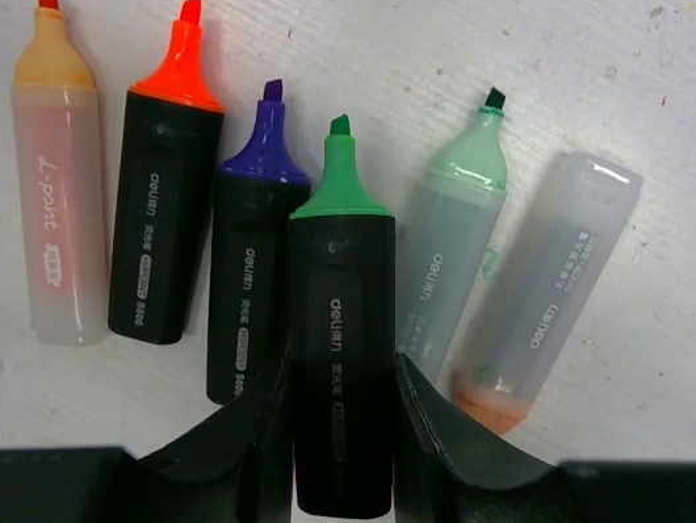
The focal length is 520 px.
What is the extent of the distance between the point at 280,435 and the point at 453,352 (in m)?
0.088

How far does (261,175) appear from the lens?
0.468 feet

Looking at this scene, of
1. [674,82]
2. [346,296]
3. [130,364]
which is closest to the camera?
[346,296]

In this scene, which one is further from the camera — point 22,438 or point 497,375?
point 22,438

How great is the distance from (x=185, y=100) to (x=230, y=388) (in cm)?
8.5

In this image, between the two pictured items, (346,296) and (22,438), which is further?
(22,438)

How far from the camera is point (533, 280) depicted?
149 millimetres

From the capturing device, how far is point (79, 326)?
6.25 inches

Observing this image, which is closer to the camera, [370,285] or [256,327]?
[370,285]

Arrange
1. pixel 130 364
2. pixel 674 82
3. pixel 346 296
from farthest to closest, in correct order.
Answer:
1. pixel 130 364
2. pixel 674 82
3. pixel 346 296

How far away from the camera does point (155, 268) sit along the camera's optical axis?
0.499 ft

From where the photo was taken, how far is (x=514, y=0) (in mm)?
145

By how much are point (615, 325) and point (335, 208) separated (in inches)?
3.98

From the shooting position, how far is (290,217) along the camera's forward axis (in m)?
0.126

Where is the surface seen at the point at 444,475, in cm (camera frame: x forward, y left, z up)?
(6.6, -1.3, -2.8)

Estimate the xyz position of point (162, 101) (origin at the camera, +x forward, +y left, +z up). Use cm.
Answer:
(14.0, 5.0, 4.3)

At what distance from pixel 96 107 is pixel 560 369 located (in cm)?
16.3

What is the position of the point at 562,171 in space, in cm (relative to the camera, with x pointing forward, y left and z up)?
(14.5, -6.0, 2.5)

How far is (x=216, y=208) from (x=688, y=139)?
0.137 metres

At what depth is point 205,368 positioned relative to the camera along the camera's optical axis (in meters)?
0.172

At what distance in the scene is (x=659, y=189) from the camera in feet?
0.498

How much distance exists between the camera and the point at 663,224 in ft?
0.504

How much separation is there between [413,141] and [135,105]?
7.8cm
